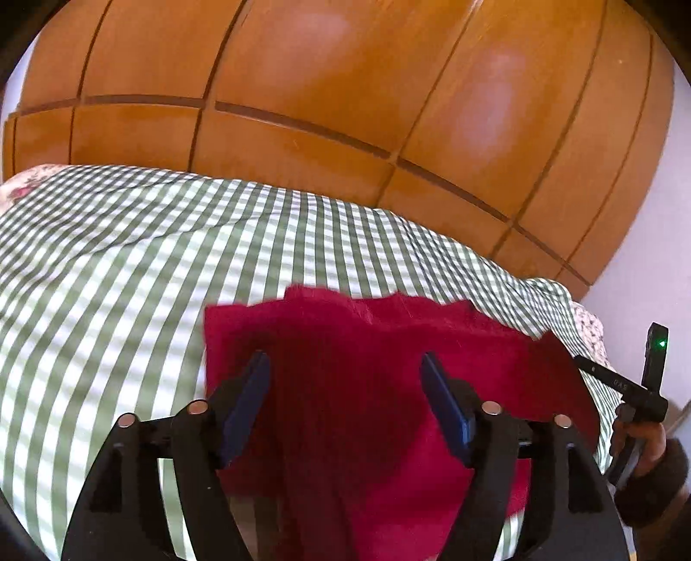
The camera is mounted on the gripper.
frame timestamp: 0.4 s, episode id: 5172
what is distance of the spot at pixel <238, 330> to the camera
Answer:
186 millimeters
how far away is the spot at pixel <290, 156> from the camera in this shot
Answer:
435 millimeters
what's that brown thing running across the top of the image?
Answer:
a panelled headboard
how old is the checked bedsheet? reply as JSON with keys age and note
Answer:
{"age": null, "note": "can't tell the sheet's age from a photo"}
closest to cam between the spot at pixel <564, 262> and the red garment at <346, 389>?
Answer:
The red garment at <346, 389>
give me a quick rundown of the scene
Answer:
A piece of red fabric is lying on a bed with a green and white checked sheet, with a brown panelled headboard behind it. Two black gripper arms with blue pads reach in from the bottom. At the right edge a hand is holding a black device with a small green light.
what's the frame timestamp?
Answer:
0.4 s
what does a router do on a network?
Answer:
It forwards data packets between different networks.
